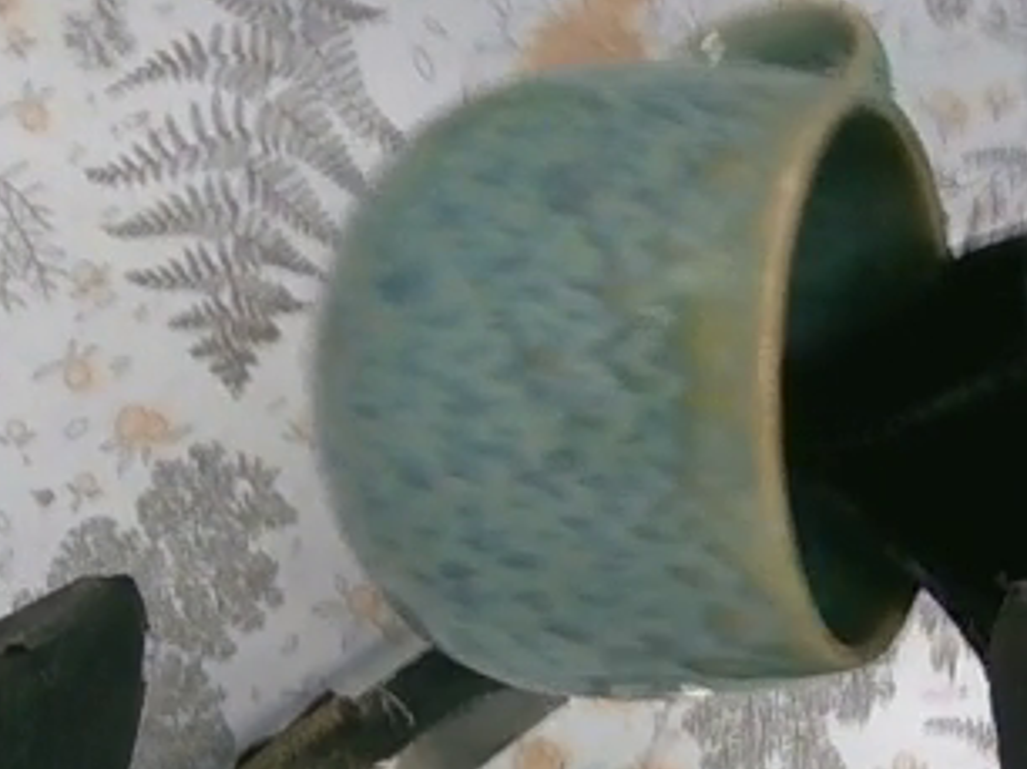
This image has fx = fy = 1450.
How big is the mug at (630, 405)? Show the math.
Physical span ≈ 9.8 cm
Opposite edges: (630, 65), (630, 696)
Span in pixels = 696 − 65 = 631 px
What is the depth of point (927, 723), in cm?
50.0
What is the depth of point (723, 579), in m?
0.204
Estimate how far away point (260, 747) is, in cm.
44.7
